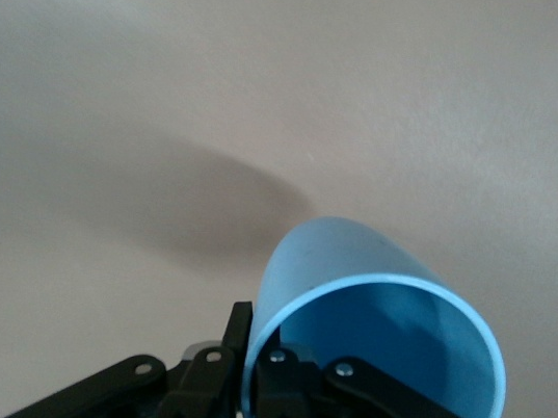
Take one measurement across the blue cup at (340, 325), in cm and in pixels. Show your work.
Real size ≈ 7.1 cm
Edge pixels: (251, 326), (487, 325)
Apparent size = √((487 - 251)² + (326 - 325)²) = 236 px
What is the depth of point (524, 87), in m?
0.248
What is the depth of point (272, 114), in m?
0.247
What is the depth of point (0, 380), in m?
0.281
